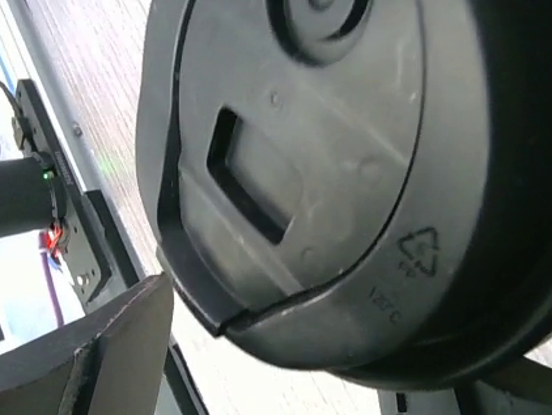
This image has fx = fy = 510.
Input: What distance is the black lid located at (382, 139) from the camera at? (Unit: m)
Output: 0.057 metres
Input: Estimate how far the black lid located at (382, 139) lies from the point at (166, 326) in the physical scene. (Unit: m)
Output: 0.102 metres
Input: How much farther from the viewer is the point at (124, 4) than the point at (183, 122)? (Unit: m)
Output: 0.218 metres
